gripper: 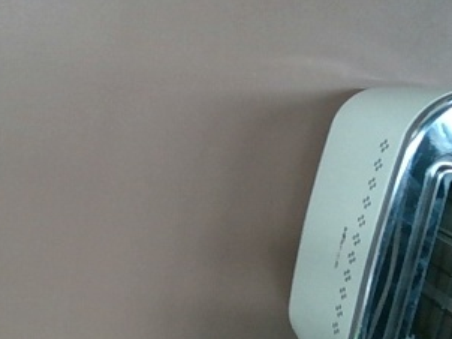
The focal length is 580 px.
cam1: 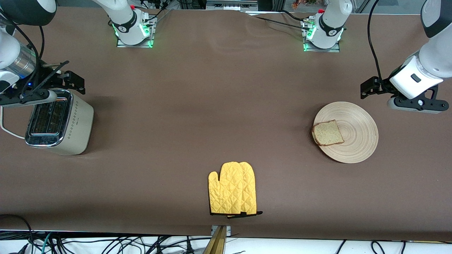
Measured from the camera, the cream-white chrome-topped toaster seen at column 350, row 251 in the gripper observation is 416 millimeters away.
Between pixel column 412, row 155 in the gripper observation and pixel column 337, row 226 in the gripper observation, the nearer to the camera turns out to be pixel column 412, row 155 in the gripper observation.
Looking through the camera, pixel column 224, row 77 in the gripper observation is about 525 millimeters away.
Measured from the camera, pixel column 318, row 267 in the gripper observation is 479 millimeters away.
